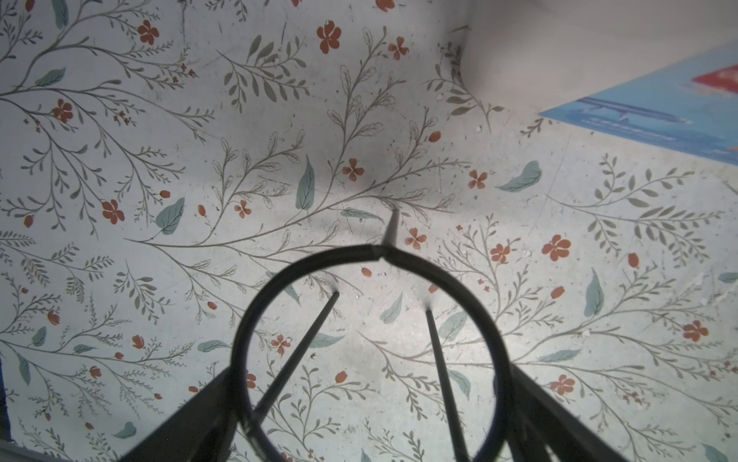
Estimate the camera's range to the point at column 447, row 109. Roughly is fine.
17 centimeters
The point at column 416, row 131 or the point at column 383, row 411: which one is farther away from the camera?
the point at column 383, row 411
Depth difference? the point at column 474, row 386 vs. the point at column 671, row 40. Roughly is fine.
13 centimeters
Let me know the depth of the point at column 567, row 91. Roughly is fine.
10 centimeters
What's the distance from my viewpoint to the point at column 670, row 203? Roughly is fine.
16 centimeters
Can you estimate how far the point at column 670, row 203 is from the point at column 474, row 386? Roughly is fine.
17 centimeters
